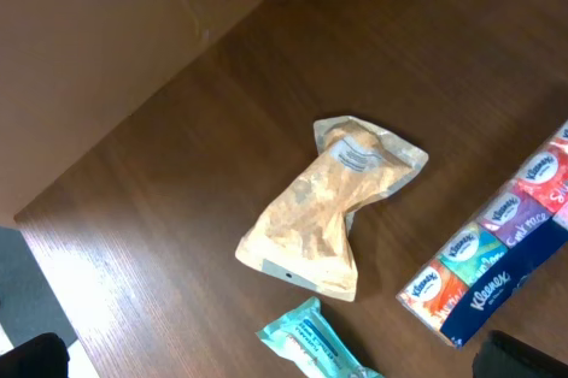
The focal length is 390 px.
the tissue pack at column 531, row 217 forward distance from tips along the gripper's axis (cm):
27
the teal packet at column 298, row 336 forward distance from tips along the gripper's axis (cm):
24
the tan pouch at column 292, row 247 forward distance from tips along the gripper's axis (cm):
32
left/right shift for the tissue pack at column 531, row 217 (cm):
24 to the right
